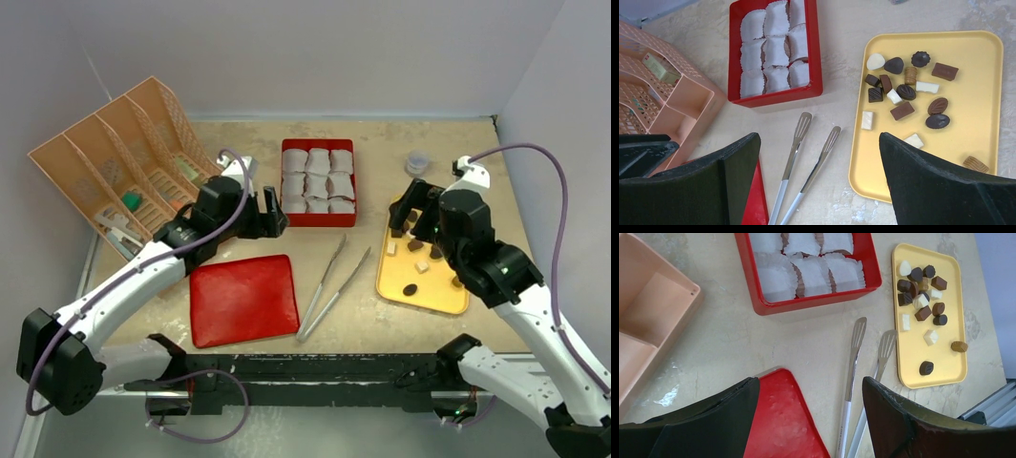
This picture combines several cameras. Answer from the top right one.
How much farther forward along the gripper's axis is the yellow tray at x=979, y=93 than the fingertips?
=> Roughly 15.2 centimetres
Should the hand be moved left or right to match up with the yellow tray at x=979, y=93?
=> Right
